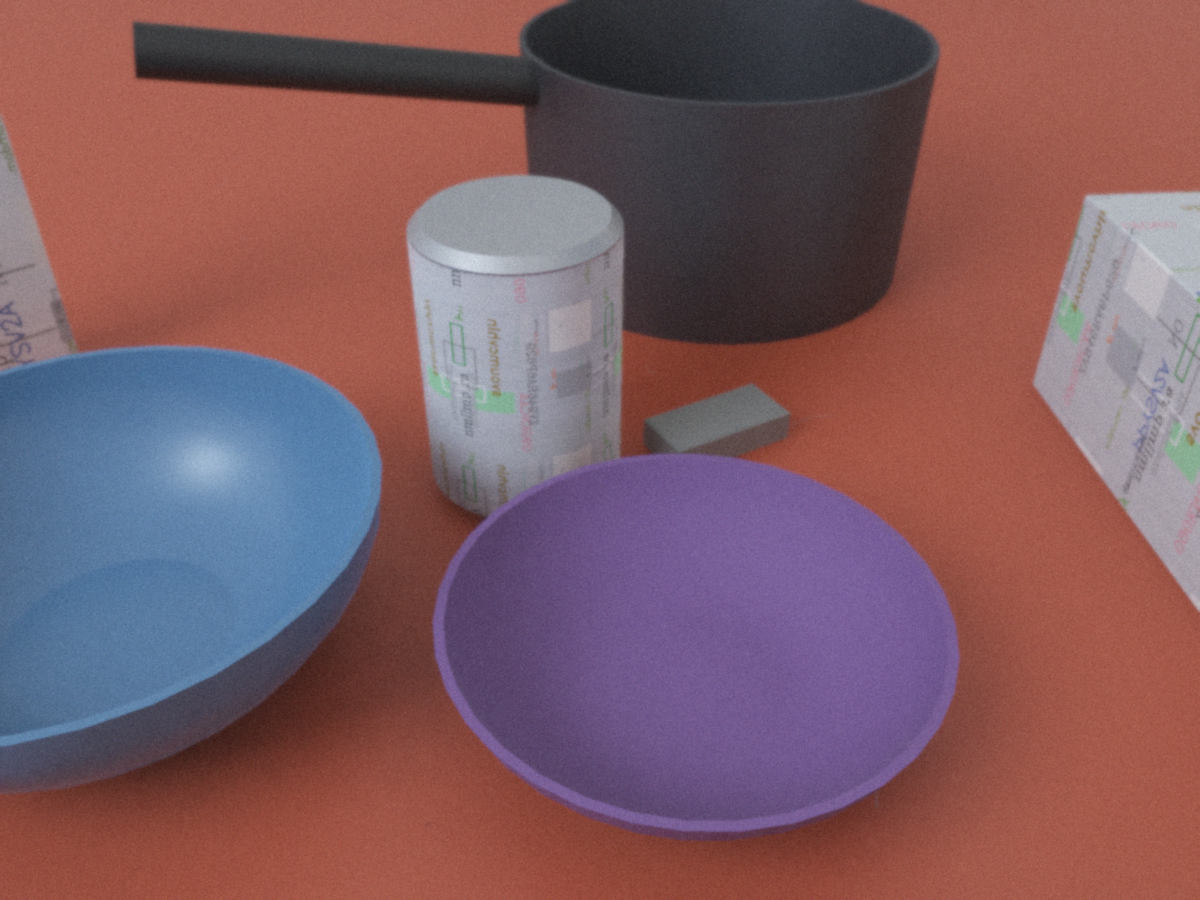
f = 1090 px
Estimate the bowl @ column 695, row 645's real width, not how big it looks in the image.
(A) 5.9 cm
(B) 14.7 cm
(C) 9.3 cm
B

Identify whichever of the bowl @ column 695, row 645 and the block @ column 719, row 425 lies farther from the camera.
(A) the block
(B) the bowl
A

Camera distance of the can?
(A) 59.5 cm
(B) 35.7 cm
B

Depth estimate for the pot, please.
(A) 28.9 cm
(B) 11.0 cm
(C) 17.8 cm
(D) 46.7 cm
D

